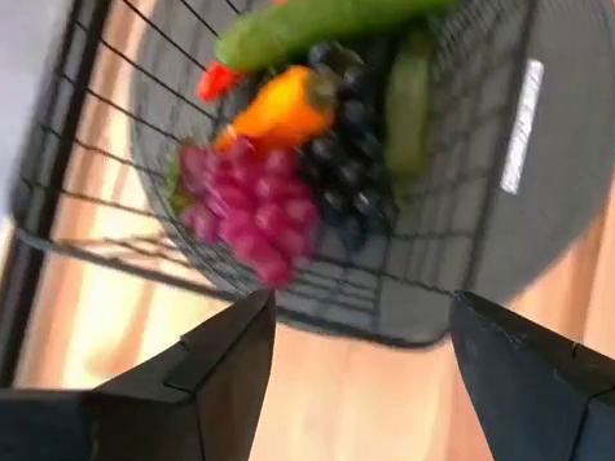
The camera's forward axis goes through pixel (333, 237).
How is the cucumber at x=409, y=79 positioned relative to the camera? Give its x, y, z in mm, where the axes are x right, y up, z backward.
(50, 103, -274)
From the gripper camera's point of view, where exactly is the red pepper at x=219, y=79? Please answer with x, y, z in mm using the axes x right, y up, z backward.
(-81, 113, -299)
